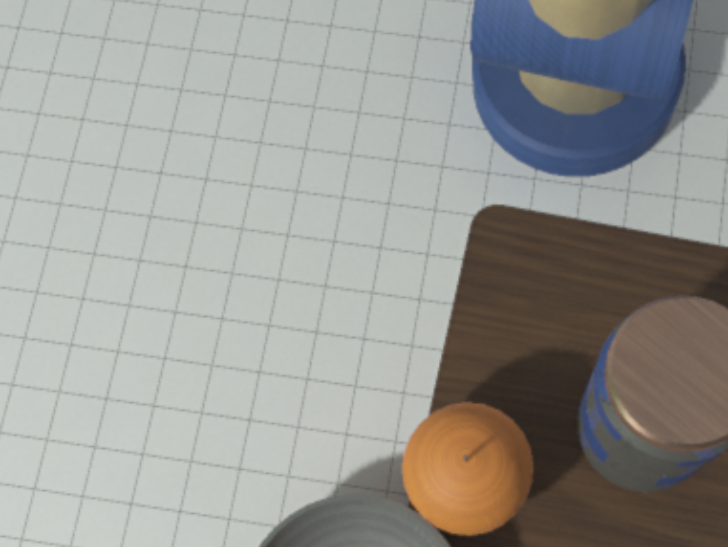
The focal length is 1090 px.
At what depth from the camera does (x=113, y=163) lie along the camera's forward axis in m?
0.710

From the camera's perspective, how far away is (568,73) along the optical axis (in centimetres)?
58.1

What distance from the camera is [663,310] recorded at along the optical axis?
19.18 inches

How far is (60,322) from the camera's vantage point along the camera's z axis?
2.234 feet

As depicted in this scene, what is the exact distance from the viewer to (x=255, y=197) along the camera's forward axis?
2.269 ft

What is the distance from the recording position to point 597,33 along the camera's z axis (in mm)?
542
